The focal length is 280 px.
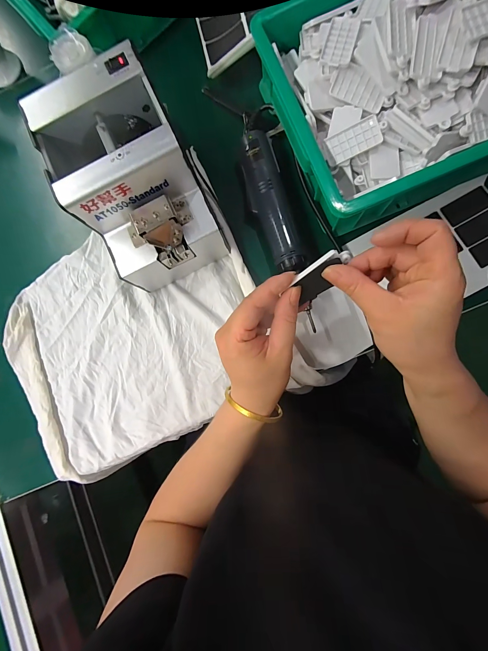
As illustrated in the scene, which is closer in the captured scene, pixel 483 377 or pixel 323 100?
pixel 323 100

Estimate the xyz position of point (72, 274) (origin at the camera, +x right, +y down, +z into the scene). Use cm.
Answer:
(-25.0, -7.4, 40.0)

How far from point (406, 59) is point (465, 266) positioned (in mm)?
233

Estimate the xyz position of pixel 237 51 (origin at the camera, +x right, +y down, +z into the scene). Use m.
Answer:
(-0.008, -0.363, 0.364)

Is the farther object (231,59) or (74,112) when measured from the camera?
(231,59)

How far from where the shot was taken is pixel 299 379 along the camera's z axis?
342mm

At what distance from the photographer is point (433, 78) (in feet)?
0.919

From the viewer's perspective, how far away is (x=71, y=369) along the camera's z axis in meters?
0.374

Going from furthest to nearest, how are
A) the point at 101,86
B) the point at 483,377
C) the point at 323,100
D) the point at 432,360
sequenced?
the point at 483,377 → the point at 323,100 → the point at 101,86 → the point at 432,360

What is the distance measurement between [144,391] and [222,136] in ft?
1.230

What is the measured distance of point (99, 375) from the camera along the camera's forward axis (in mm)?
377

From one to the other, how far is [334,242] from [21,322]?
0.436 m

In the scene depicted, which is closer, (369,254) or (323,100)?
(369,254)

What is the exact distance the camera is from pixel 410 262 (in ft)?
0.719

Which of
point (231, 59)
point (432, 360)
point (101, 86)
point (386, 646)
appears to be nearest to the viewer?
point (386, 646)

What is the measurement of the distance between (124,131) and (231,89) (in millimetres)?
195

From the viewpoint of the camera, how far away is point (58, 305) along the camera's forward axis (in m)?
0.388

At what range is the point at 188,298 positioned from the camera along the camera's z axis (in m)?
0.379

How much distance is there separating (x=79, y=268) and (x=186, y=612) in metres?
0.404

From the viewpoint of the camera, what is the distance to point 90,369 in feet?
1.235

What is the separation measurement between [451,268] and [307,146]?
0.209 m

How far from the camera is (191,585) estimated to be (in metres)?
0.198

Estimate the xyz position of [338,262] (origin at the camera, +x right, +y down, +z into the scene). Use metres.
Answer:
(0.080, -0.054, 0.234)
